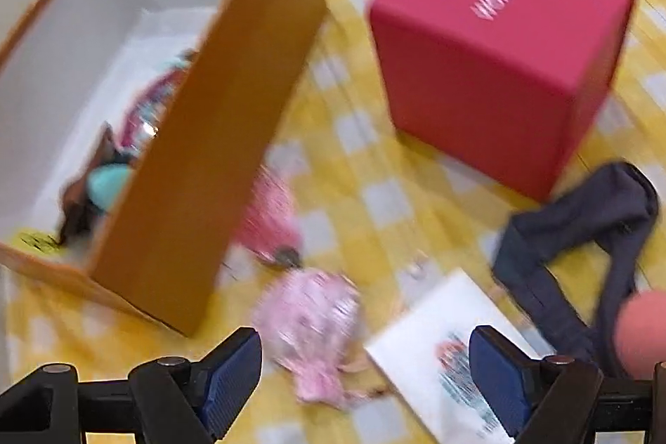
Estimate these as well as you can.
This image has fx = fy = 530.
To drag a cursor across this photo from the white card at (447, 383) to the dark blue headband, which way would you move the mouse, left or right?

right

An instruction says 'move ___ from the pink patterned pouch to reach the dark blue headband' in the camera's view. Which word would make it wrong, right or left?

left

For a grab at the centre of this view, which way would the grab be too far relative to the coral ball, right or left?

left

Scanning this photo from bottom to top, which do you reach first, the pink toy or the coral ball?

the coral ball

